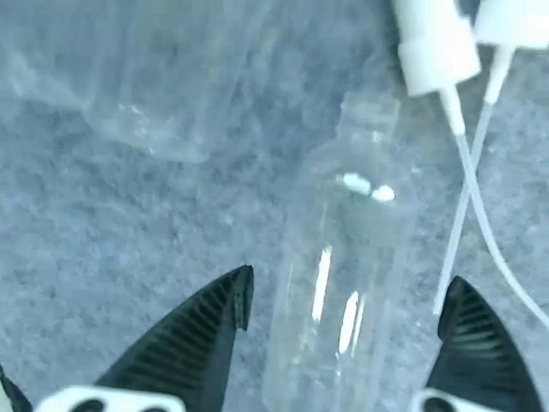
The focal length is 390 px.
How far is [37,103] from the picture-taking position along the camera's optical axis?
14.9cm

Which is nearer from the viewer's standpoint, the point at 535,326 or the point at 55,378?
the point at 535,326

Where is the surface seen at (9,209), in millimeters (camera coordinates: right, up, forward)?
(-113, -1, 159)

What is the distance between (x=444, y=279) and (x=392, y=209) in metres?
0.04

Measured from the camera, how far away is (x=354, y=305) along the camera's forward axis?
0.513 ft

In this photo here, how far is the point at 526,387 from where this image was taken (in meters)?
0.08

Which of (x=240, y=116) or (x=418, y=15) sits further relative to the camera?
(x=240, y=116)

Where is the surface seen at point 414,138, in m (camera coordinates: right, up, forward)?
(0.047, 0.024, 0.140)

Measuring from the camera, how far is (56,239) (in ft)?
0.53

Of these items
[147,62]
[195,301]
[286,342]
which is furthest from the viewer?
[286,342]

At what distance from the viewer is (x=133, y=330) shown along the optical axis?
168 mm

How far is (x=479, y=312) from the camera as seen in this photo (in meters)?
0.10

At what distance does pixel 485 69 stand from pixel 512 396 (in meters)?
0.10

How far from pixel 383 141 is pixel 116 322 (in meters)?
0.13

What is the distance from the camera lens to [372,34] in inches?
5.24

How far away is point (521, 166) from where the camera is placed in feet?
0.46

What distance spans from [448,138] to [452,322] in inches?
2.71

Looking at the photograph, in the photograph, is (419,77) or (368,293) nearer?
(419,77)

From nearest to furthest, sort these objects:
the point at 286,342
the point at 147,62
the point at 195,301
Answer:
1. the point at 195,301
2. the point at 147,62
3. the point at 286,342

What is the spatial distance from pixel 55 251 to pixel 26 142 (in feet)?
0.15

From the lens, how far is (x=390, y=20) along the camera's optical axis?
0.432 feet

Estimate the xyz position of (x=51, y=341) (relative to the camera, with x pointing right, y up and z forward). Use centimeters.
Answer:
(-10.3, -5.9, 17.1)

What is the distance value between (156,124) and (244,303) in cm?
7.6
